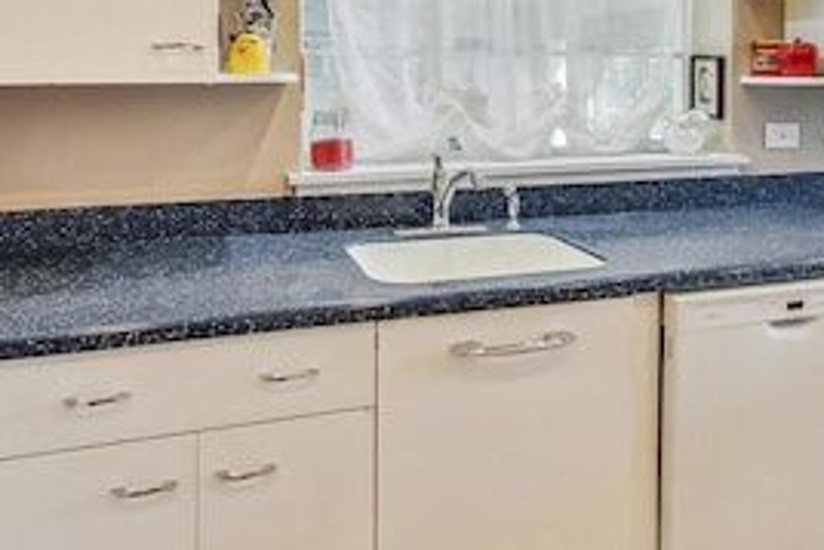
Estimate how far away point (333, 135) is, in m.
2.35
